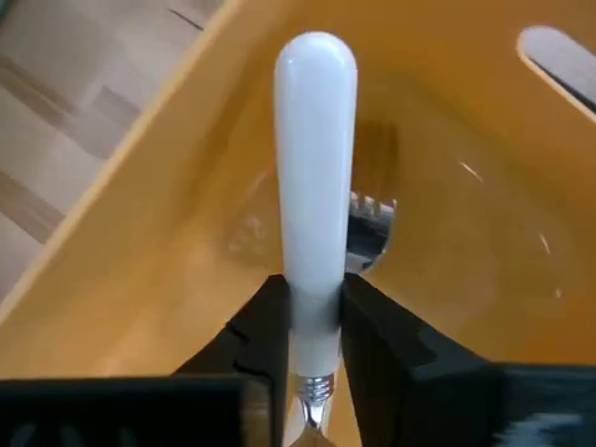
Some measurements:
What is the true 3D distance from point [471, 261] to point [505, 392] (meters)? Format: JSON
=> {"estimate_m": 0.124}
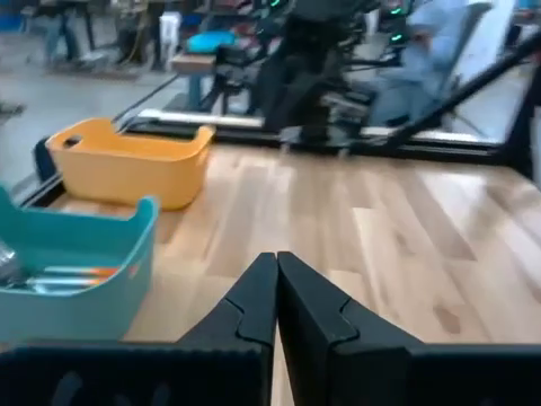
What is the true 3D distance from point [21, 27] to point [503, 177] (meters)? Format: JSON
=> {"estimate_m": 6.028}
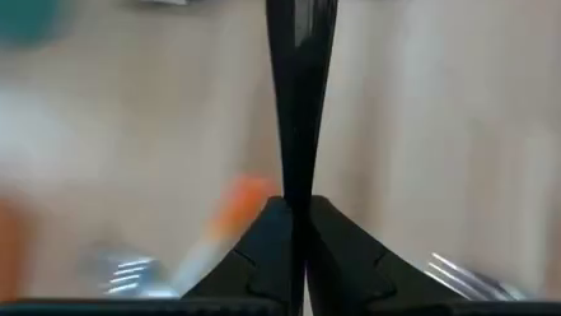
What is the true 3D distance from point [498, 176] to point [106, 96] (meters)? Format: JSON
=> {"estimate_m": 0.240}
